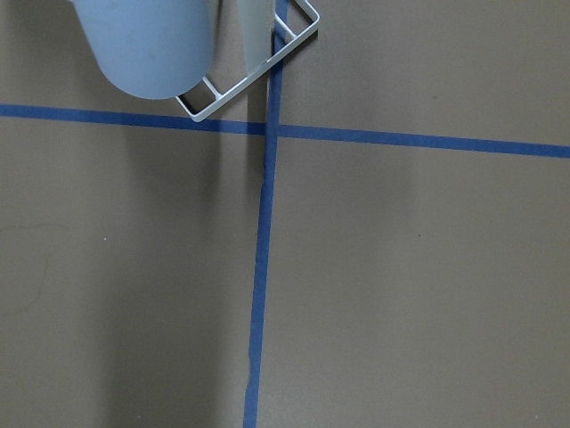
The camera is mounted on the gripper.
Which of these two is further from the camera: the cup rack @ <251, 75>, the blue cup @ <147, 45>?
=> the cup rack
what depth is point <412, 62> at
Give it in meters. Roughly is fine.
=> around 0.35 m
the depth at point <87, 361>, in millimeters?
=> around 321 mm
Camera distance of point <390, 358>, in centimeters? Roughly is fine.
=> around 33 cm
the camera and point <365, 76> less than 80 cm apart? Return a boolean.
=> true
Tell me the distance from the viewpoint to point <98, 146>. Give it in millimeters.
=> around 333 mm
